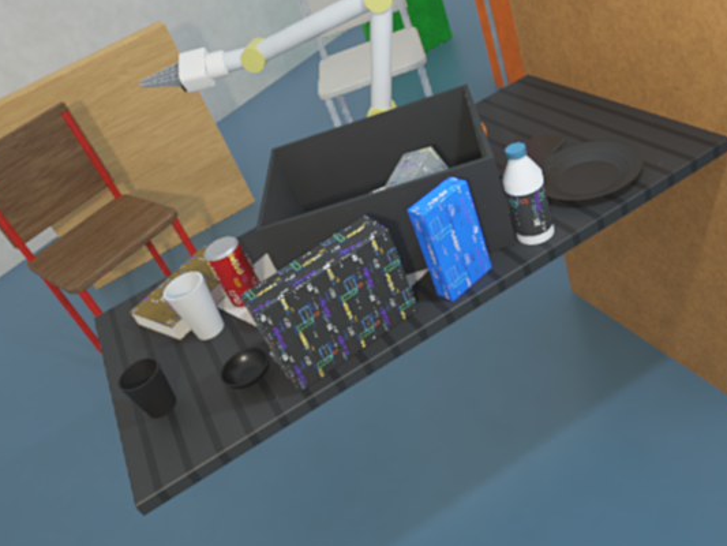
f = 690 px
measured depth of the plate @ (589, 169) ... 4 feet
farther of the bottle @ (527, 197) and the point at (74, 260) ... the point at (74, 260)
camera range to the point at (364, 432) ... 6 feet
the cup @ (194, 305) camera range ... 4 feet
the can @ (231, 268) camera range ... 4 feet
lens-to-point at (472, 324) distance ... 7 feet
less depth (the point at (456, 295) vs the point at (401, 122)) ... the point at (456, 295)
line length the can @ (231, 268) to the point at (639, 527) ... 3 feet
